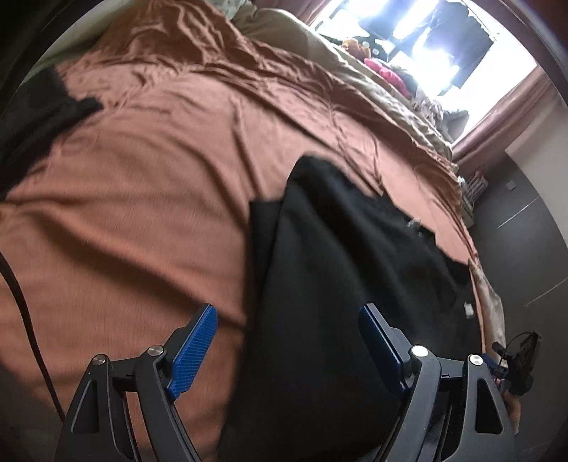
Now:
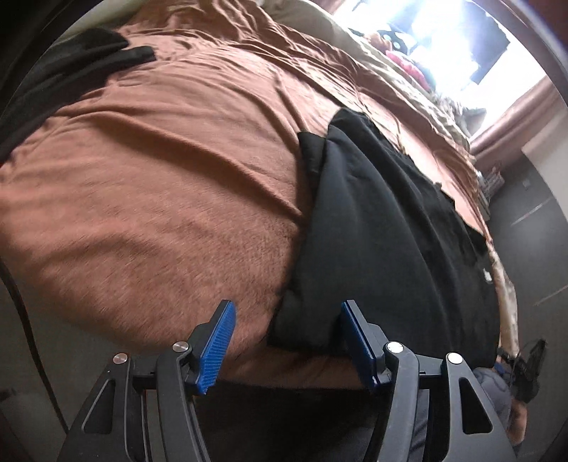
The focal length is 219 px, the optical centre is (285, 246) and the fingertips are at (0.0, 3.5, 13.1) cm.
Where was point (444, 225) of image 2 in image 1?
[419, 282]
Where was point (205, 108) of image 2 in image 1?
[143, 185]
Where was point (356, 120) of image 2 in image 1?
[318, 173]
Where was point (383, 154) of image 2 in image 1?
[348, 214]
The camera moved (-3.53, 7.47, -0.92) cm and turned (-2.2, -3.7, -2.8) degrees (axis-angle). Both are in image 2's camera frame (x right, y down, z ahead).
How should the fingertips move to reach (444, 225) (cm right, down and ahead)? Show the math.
In image 1: (419, 282)
Lens distortion: too large to triangulate
Depth ≈ 25.0 cm
Right of the camera ≈ 22.7 cm
Down from the camera ≈ -3.0 cm
From the fingertips = (right, down, depth) - fingertips = (22.7, -3.0, 25.0) - (0.0, 3.5, 13.1) = (22.7, -6.5, 11.9) cm
If I closed now, would that point be between the fingertips? no
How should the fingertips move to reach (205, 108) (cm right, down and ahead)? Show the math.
In image 1: (143, 185)
Lens distortion: too large to triangulate
Depth ≈ 18.7 cm
Right of the camera ≈ -8.6 cm
Down from the camera ≈ -14.7 cm
From the fingertips = (right, down, depth) - fingertips = (-8.6, -14.7, 18.7) - (0.0, 3.5, 13.1) = (-8.6, -18.2, 5.6) cm
If I closed now, would that point be between the fingertips? no
